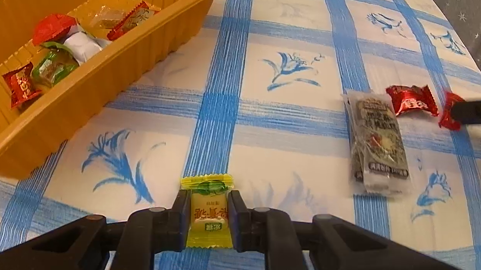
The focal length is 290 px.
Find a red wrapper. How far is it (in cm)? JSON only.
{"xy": [411, 98], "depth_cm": 20.5}
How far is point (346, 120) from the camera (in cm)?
20.9
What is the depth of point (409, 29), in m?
0.285
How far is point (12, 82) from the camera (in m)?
0.213
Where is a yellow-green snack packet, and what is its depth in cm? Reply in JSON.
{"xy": [208, 230], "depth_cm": 14.4}
